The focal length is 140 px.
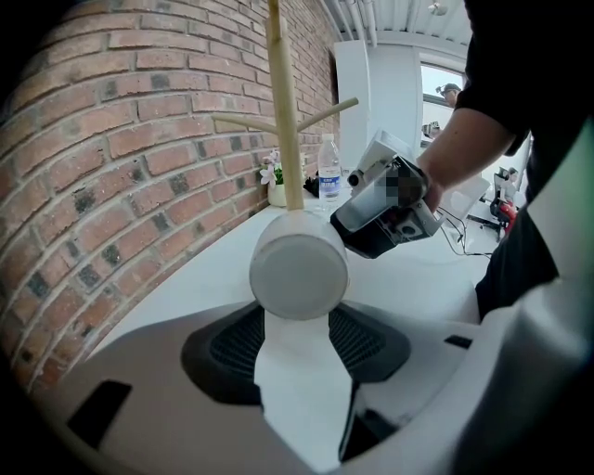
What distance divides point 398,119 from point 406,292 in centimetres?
248.2

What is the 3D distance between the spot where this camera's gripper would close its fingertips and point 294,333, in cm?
9.8

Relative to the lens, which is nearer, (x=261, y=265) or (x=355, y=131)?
(x=261, y=265)

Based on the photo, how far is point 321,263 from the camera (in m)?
0.07

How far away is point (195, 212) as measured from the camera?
299 mm

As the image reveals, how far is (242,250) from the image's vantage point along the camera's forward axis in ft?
1.05

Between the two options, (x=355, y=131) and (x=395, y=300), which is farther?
(x=355, y=131)

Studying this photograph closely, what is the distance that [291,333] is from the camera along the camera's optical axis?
16.6 cm

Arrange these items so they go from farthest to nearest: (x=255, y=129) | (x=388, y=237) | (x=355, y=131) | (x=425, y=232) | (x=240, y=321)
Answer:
(x=355, y=131) > (x=255, y=129) > (x=388, y=237) > (x=425, y=232) > (x=240, y=321)

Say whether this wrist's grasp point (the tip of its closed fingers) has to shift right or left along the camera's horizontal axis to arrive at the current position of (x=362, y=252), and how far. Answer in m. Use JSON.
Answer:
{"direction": "right", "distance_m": 0.076}

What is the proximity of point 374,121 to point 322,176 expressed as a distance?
7.279ft

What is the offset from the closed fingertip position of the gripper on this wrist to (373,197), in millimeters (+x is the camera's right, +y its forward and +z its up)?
(66, 14, 90)

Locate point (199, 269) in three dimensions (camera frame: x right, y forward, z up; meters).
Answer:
(-0.222, 0.274, -0.079)

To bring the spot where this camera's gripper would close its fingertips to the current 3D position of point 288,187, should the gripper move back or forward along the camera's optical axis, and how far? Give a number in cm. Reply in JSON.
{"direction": "forward", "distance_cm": 4.1}

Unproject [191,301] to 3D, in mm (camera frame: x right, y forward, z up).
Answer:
(-195, 208, -125)

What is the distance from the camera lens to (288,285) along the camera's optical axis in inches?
2.92

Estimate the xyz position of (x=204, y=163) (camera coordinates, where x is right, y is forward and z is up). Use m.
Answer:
(-0.227, 0.287, 0.174)

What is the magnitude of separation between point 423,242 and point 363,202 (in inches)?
11.51

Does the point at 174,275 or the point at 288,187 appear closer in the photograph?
the point at 288,187

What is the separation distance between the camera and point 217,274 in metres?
0.26

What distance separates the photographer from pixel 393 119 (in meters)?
1.44

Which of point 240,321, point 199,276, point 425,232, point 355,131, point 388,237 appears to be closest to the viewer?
point 240,321

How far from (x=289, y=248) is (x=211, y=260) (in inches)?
12.13

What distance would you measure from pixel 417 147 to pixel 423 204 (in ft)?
8.08

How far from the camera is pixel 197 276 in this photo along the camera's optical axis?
256 mm

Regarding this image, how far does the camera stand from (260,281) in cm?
7.5

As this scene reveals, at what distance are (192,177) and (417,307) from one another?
0.51m
